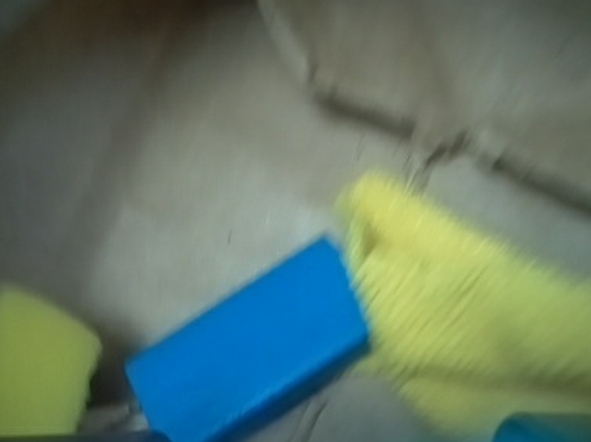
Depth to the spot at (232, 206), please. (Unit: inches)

The distance between the lens and the spot at (232, 206) is 6.0 inches.

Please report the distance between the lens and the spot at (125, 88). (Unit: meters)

Along the camera's viewing axis, the spot at (125, 88) is 0.157 meters out.

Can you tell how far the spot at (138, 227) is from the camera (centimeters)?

The spot at (138, 227) sits 15.5 centimeters from the camera.

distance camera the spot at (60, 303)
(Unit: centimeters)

Relative to the camera, the spot at (60, 303) sits at a depth of 14.7 centimeters.

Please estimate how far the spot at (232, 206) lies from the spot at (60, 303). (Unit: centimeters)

The distance from the spot at (232, 206) to the spot at (60, 303) is 5.7 centimeters.

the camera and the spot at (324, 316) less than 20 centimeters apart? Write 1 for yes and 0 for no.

1

